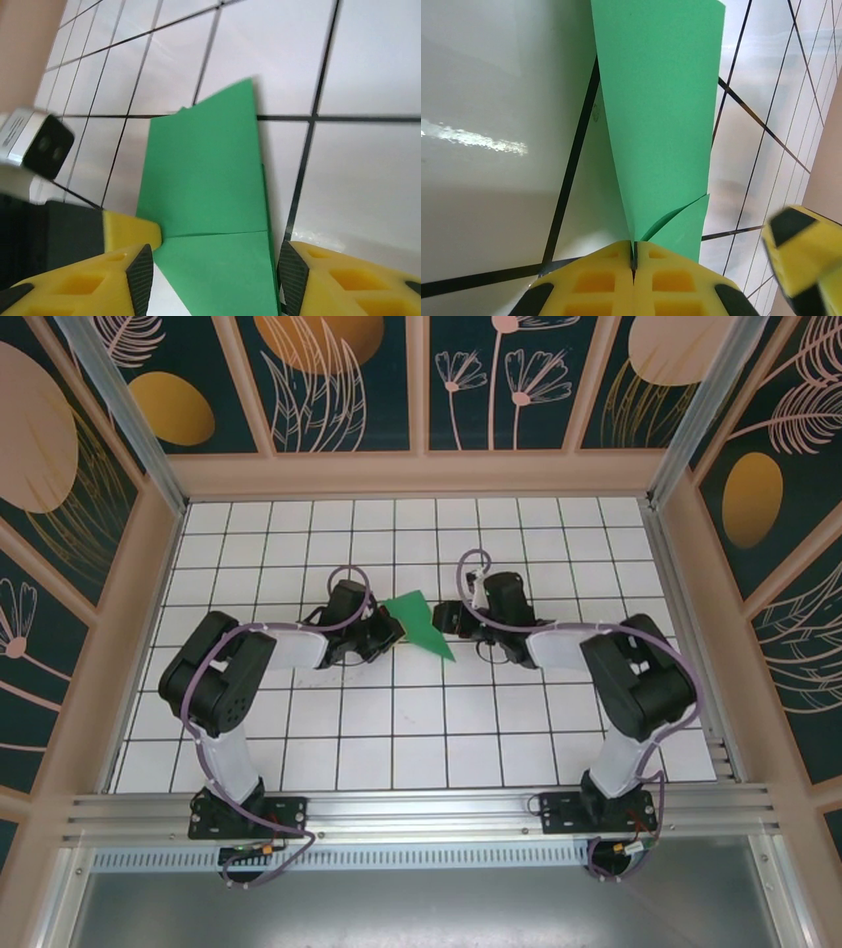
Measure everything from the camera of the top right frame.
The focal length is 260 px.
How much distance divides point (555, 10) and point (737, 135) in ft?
0.515

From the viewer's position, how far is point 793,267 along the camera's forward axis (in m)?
0.157

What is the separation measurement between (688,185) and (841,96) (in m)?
0.630

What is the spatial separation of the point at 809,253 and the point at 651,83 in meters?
0.140

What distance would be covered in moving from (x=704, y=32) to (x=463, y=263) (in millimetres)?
127

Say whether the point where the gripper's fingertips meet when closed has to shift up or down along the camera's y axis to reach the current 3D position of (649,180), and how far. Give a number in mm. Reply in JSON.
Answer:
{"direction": "up", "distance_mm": 25}

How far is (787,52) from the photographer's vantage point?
240 millimetres

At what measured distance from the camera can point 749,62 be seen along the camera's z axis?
0.179 meters

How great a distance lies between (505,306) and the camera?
3.17 inches

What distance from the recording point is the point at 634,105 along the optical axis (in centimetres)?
9.6

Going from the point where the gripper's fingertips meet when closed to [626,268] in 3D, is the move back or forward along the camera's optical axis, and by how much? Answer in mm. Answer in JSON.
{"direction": "back", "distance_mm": 22}

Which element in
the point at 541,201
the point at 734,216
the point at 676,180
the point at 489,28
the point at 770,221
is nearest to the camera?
the point at 489,28

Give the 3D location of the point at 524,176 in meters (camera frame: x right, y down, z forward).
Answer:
(-0.031, 0.005, 0.076)

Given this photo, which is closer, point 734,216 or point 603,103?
point 603,103

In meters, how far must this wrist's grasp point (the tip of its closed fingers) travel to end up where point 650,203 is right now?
0.027

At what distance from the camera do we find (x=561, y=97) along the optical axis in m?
0.079

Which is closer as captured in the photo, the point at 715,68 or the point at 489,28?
the point at 489,28

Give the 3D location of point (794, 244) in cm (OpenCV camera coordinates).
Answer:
(9.8, 5.1, 15.3)

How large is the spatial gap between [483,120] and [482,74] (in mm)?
11

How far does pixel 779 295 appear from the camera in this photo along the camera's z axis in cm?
55.5

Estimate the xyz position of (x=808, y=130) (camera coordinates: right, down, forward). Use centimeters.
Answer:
(28.7, -4.6, 41.4)

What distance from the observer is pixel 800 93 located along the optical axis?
31.1 centimetres

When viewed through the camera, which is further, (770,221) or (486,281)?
(770,221)

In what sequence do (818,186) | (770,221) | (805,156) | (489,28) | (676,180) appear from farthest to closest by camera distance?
(818,186) > (805,156) > (770,221) > (676,180) > (489,28)

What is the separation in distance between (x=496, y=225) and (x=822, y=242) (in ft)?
0.562

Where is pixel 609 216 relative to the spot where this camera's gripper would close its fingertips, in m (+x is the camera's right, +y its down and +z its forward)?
(-0.010, -0.011, 0.013)

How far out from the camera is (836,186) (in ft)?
1.815
